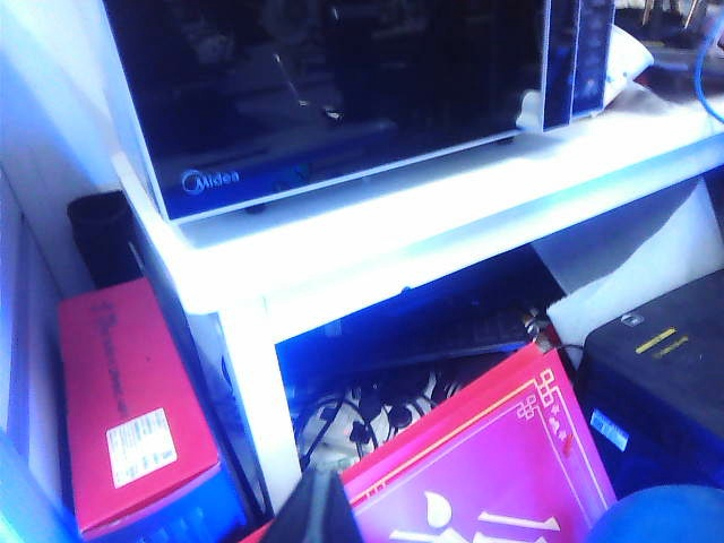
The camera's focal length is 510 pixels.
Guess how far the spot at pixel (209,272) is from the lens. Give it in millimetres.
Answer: From the lens, the spot at pixel (209,272) is about 391 millimetres away.
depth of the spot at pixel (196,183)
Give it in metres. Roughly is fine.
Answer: The camera sees the spot at pixel (196,183) at a depth of 0.37 metres.
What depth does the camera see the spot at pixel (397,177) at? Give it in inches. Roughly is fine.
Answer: The estimated depth of the spot at pixel (397,177) from the camera is 20 inches.
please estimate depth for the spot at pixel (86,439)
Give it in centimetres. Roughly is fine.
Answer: The z-distance from the camera to the spot at pixel (86,439) is 45 centimetres.
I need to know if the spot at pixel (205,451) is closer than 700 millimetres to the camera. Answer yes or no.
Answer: yes
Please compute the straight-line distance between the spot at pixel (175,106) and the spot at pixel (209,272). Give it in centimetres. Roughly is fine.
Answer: Between the spot at pixel (175,106) and the spot at pixel (209,272), the distance is 12 centimetres.
